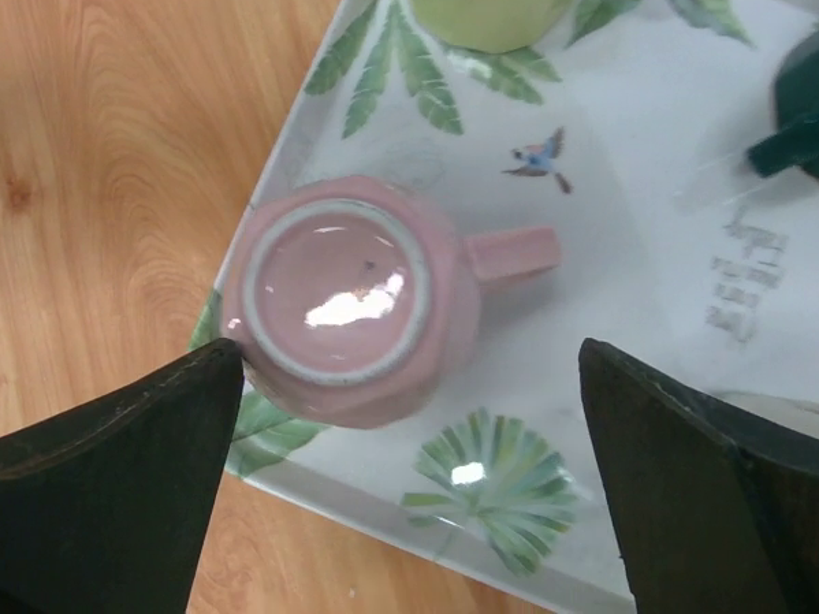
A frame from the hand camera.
- If the gripper always grabs whichever remaining object is closest to the camera, would it grab the pink mug near (x=358, y=279) later than the yellow-green mug near (x=487, y=2)?
= no
- Suppose the photo is turned upside down. Does the yellow-green mug near (x=487, y=2) end up nearer the top than the pink mug near (x=358, y=279)?
= no
- After applying np.flipud to the image, which would appear lower, the yellow-green mug near (x=487, y=2) or the pink mug near (x=358, y=279)?
= the yellow-green mug
- With image x growing to the right, if the target is the pink mug near (x=358, y=279) and the gripper is at the yellow-green mug near (x=487, y=2), is the error (target x minus gripper x) negative or positive?
= negative
- Compared with the yellow-green mug near (x=487, y=2), does the pink mug near (x=358, y=279) need the focus ring turned more toward infinity?
= no
- From the camera's perspective, is 'to the right of the pink mug near (x=358, y=279)' a wrong description of where the yellow-green mug near (x=487, y=2) is?
= no
